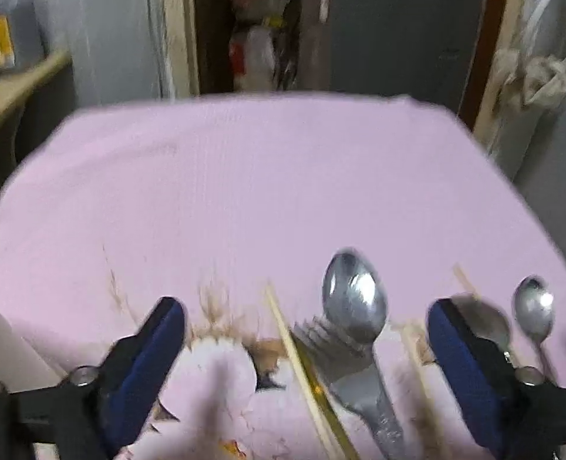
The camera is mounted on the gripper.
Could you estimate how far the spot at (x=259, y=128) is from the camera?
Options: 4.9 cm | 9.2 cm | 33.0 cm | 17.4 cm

33.0 cm

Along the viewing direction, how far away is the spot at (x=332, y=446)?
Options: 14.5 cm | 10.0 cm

14.5 cm

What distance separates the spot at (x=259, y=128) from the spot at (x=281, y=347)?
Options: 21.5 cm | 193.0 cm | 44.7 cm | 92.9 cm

21.5 cm

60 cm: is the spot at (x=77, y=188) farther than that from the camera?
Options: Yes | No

No

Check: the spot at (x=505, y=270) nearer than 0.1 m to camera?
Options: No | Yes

No

